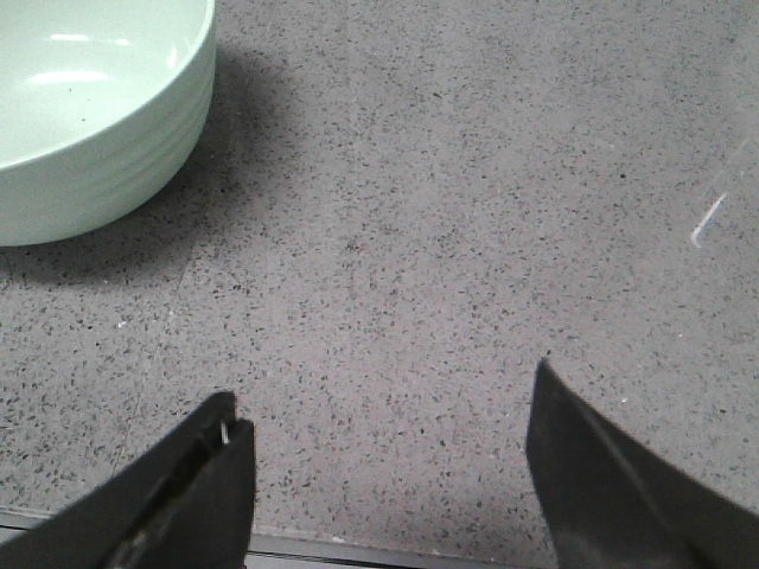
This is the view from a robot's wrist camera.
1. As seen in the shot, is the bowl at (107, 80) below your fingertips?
No.
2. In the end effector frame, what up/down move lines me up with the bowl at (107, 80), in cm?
Offset is 5.4 centimetres up.
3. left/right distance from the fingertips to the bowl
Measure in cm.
Probably 16.5 centimetres to the left.
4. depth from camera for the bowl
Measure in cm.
Somewhere near 35.1 centimetres.
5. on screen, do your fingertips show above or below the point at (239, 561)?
The fingertips appear above the point at (239, 561) in the photo.
